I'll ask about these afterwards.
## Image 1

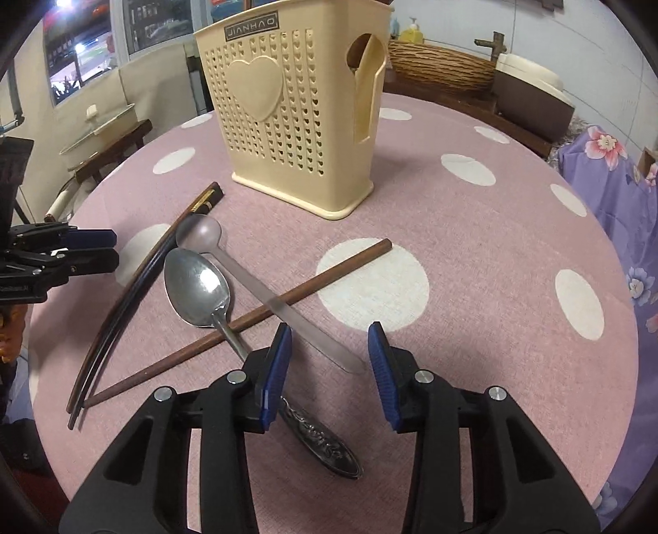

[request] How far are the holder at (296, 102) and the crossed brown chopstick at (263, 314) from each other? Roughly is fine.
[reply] 121 mm
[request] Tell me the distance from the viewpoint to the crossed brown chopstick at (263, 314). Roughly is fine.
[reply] 134 mm
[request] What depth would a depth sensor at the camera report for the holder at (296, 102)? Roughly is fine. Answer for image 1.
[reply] 121 mm
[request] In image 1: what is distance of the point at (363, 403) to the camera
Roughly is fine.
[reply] 107 mm
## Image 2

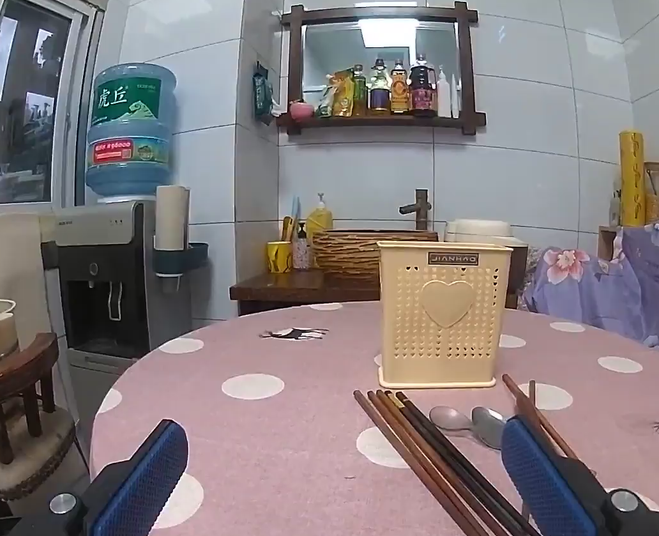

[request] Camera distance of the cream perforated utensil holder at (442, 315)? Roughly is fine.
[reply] 389 mm
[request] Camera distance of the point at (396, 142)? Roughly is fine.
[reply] 1405 mm
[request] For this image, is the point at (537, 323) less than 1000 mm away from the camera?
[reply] Yes
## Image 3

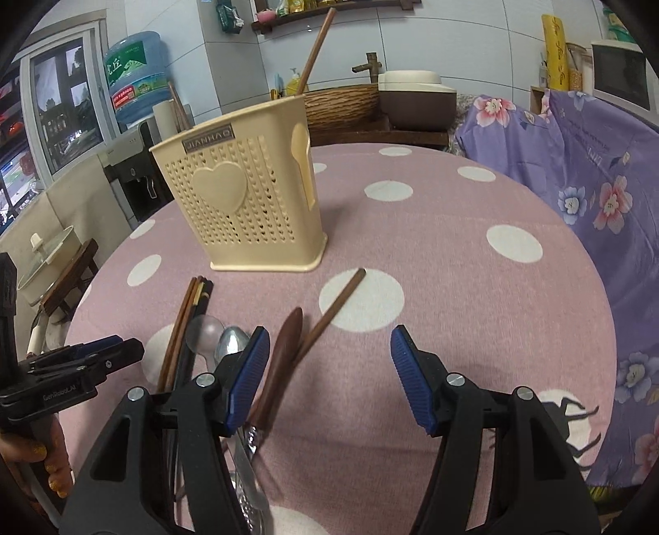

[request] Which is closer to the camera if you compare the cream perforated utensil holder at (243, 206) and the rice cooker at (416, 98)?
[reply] The cream perforated utensil holder
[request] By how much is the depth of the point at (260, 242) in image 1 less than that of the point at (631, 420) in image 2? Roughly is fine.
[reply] 105 mm
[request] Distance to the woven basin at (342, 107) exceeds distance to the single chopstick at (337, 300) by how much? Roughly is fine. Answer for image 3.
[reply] 476 mm
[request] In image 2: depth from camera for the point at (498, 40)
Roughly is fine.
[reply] 1271 mm
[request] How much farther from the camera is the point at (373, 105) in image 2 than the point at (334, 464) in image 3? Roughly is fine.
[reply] 1207 mm
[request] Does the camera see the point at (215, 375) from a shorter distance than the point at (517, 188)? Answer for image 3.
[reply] Yes
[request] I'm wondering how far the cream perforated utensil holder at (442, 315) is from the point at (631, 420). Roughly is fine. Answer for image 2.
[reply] 233 mm
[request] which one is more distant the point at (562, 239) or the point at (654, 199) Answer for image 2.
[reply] The point at (562, 239)
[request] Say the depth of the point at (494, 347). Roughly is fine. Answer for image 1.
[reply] 119 mm
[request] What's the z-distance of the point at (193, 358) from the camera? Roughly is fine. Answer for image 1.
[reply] 120 mm
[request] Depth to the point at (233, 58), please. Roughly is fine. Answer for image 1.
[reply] 113 mm
